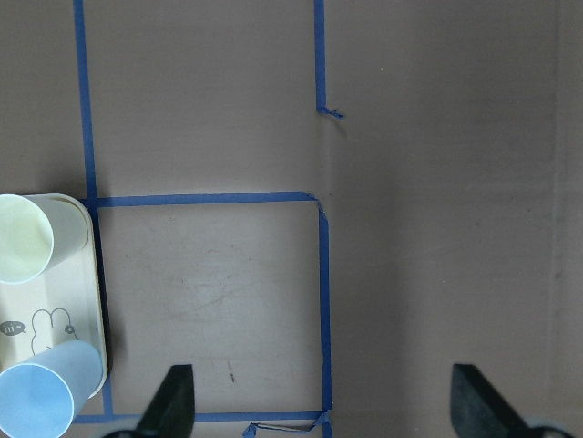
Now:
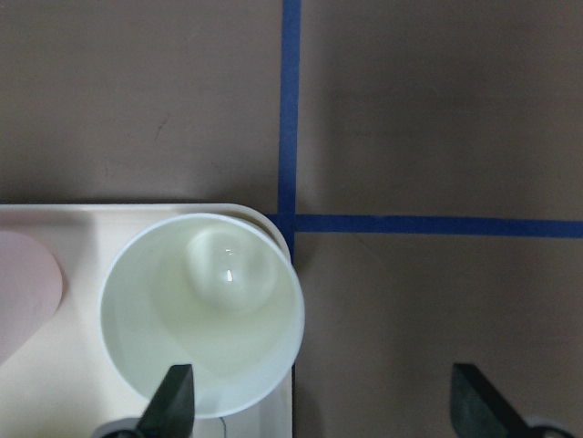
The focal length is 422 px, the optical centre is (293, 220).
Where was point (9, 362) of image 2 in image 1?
out of view
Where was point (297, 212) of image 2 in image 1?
[98, 196]
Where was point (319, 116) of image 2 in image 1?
[104, 146]
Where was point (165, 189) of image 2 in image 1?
[28, 187]
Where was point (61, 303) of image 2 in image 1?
out of view
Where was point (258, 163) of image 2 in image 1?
[74, 172]
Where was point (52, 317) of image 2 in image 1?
out of view
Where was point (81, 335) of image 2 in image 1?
out of view
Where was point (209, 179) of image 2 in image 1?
[51, 181]
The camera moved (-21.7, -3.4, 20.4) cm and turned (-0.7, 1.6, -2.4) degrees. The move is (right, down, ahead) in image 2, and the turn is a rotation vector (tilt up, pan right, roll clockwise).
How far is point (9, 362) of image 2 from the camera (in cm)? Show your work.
In image 1: out of view, so can't triangulate
Depth ≈ 23.3 cm
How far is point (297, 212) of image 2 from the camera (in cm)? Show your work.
In image 1: (98, 196)
Lens distortion: small
With the camera's turn undone = (98, 196) rotated by (0.7, -1.6, 2.4) degrees = (85, 182)
Parallax in x = 85 − 297 = -212 px
Pixels from centre = 85 − 293 = -208 px
Depth = (focal length × move right − pixels from centre × move ahead) ÷ parallax = (422 × (-21.7) − (-208) × 20.4) ÷ (-212) = (-9157.4 − (-4243.2)) ÷ (-212) = -4914.2 ÷ (-212) = 23.2 cm
